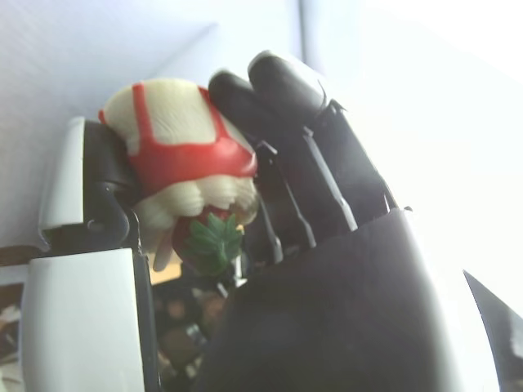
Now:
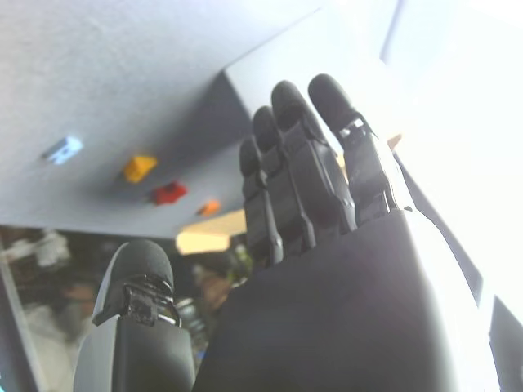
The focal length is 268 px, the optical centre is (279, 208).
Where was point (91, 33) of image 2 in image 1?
out of view
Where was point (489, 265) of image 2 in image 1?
[453, 246]
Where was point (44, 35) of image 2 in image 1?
out of view
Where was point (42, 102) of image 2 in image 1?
out of view
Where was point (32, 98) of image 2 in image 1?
out of view
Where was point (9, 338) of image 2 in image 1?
out of view
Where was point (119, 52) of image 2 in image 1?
out of view
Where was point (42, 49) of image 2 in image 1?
out of view
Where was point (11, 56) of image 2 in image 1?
out of view
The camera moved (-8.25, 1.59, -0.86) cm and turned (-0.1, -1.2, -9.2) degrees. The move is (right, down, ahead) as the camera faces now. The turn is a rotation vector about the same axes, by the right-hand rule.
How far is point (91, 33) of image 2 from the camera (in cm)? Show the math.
In image 1: out of view, so can't triangulate
Depth: about 20.5 cm
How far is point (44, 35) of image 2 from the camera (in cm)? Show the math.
In image 1: out of view, so can't triangulate
Depth: about 18.9 cm
